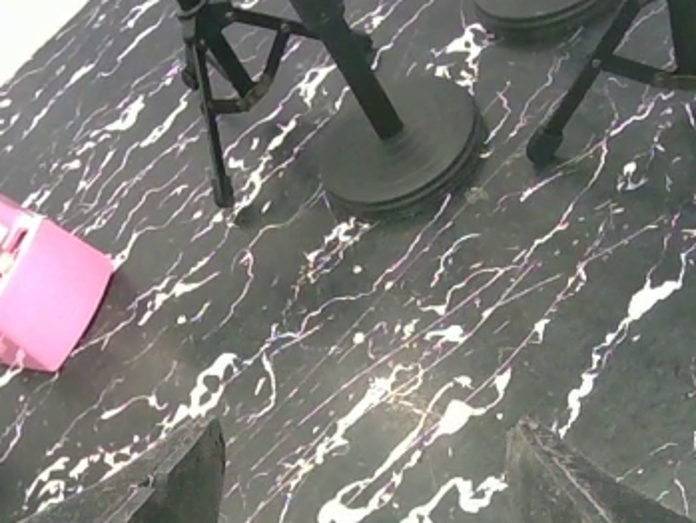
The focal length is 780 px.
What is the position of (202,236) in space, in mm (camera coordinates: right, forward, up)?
(-101, 551, 17)

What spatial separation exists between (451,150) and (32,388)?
326 millimetres

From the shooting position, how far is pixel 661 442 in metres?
0.329

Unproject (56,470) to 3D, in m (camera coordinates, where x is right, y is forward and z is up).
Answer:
(-0.182, 0.483, -0.130)

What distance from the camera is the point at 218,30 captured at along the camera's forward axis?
0.534 meters

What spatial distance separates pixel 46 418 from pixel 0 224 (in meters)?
0.130

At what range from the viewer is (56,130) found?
73.7 centimetres

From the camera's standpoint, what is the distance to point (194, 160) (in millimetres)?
609

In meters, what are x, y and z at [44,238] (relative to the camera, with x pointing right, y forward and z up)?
(-0.202, 0.530, 0.015)

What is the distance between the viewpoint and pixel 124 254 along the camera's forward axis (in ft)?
1.904

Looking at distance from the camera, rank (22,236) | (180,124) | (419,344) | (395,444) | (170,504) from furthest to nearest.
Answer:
(180,124) → (22,236) → (419,344) → (395,444) → (170,504)

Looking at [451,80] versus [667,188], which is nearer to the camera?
[667,188]

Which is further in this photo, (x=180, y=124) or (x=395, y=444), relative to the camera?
(x=180, y=124)

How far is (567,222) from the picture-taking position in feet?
1.378

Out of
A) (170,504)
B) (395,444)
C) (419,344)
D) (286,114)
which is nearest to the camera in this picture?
(170,504)

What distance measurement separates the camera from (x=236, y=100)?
0.590 m

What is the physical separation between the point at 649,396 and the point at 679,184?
0.121m

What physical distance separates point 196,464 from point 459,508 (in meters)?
0.253

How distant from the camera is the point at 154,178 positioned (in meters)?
0.620

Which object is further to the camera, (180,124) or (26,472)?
(180,124)

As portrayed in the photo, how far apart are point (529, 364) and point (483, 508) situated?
0.246 ft

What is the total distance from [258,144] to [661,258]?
0.310m

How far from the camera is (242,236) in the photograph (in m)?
0.532
